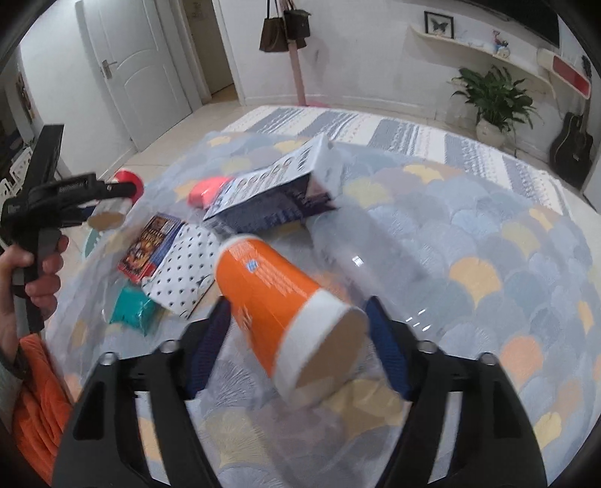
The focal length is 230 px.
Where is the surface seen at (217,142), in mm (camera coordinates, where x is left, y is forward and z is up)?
(158, 393, 192)

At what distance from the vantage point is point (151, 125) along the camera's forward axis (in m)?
1.637

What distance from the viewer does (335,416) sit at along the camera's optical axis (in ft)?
0.415

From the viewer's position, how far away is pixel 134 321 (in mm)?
165

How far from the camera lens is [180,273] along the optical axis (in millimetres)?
193

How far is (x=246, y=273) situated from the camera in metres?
0.128

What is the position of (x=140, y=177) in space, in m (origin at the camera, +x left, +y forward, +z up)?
(1.107, 1.282, 0.459)

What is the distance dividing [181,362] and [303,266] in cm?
14.7

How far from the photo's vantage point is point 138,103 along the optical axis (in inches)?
55.54

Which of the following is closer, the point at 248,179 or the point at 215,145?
the point at 248,179

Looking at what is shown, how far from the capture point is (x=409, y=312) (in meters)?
0.164

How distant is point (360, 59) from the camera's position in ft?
3.616

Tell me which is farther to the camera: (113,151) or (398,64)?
(113,151)

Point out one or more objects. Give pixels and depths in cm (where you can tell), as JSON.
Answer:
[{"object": "teal packet", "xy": [131, 307], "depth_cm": 17.1}, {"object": "patterned tablecloth", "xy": [488, 240], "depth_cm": 18.5}, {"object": "dotted pack", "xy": [184, 270], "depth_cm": 19.5}, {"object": "clear plastic bottle", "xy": [368, 255]}, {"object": "red card pack", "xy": [150, 244], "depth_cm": 22.6}]

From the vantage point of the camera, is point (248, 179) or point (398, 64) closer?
point (248, 179)

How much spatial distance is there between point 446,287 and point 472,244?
64mm

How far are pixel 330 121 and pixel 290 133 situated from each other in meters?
0.084

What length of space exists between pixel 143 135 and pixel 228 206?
219.6 cm
